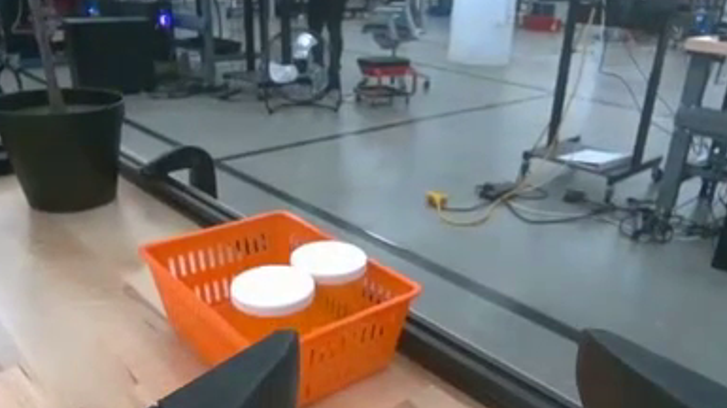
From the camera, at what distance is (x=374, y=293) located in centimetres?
37.7

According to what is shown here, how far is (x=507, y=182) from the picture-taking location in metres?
3.269

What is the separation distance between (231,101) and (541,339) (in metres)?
3.454

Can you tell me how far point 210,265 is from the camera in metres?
0.426

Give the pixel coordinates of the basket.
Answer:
[280, 320]

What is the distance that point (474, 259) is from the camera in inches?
95.04

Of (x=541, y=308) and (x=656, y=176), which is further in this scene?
(x=656, y=176)

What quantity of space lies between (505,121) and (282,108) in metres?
1.589

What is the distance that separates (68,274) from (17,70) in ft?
15.875

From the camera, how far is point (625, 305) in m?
2.100

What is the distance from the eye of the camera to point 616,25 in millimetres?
2811

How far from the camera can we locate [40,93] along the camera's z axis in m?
0.624

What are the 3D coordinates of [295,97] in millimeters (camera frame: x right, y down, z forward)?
(-506, -794, 4693)

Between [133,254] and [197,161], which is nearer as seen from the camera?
[133,254]

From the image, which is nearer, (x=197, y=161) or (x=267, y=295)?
(x=267, y=295)

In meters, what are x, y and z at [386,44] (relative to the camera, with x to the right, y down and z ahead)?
(0.198, -1.350, 5.325)

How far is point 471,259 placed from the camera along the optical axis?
94.99 inches

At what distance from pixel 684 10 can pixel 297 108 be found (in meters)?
2.623
